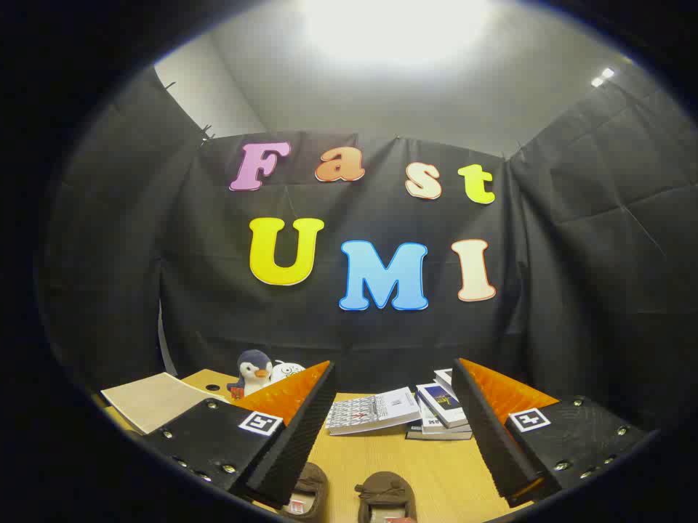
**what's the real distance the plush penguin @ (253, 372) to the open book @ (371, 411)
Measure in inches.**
12.8 in

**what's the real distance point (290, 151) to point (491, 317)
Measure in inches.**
51.7 in

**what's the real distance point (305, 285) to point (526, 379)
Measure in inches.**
41.3 in

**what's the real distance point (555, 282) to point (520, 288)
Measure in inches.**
7.5 in

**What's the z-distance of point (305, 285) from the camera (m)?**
0.932 m

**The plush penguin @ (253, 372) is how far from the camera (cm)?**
53.6 cm

